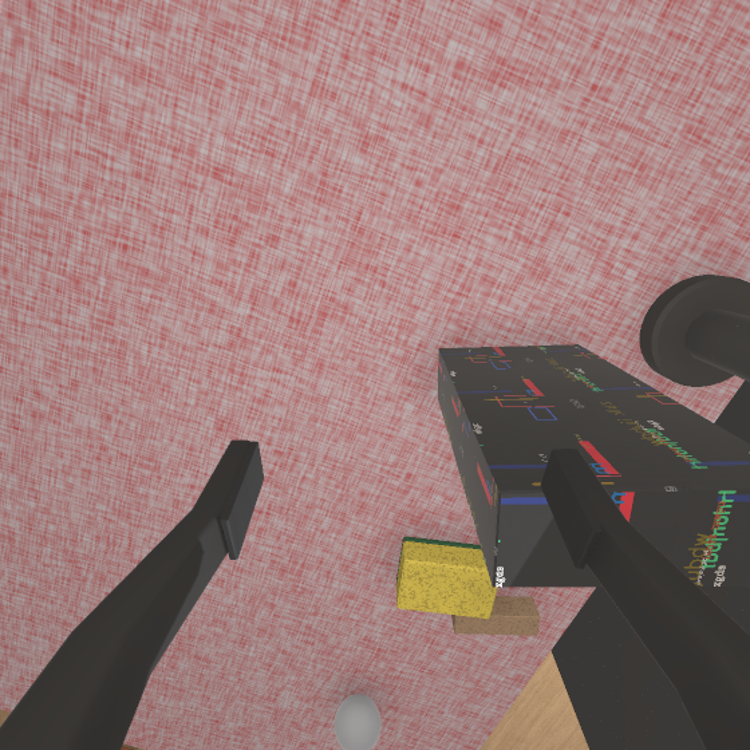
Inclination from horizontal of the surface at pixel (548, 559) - 0 deg
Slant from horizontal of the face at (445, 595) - 0 deg
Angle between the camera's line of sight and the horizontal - 71 deg
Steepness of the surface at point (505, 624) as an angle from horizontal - 0 deg
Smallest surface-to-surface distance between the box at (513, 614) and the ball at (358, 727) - 146 mm
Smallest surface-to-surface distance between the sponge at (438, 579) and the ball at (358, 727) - 159 mm
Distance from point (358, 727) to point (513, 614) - 216 mm
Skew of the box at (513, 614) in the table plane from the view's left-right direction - 0 deg
